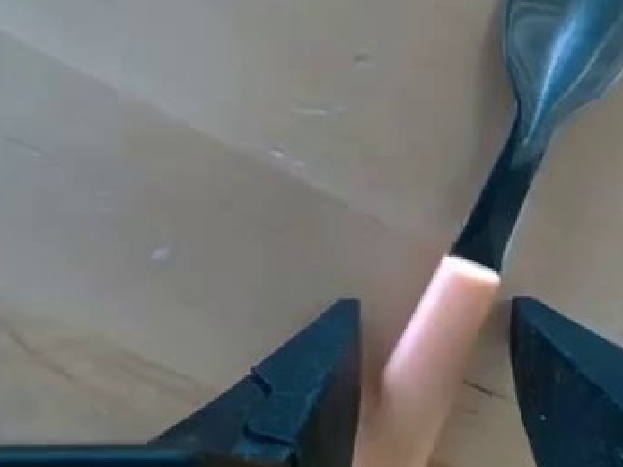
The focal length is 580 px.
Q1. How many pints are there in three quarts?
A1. Six pints

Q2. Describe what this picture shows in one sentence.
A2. An eating utensil with a shiny dark head and a pale orange-pink handle lies on a light brown surface between the two dark jaws of a gripper.

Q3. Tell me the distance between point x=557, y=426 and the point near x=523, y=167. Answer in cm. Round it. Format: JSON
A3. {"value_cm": 4}

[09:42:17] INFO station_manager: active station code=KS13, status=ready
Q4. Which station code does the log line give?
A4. The station code is KS13.

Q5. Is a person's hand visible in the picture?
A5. No, there is no person's hand in view.

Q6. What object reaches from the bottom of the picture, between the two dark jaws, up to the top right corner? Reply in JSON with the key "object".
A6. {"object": "eating utensil"}

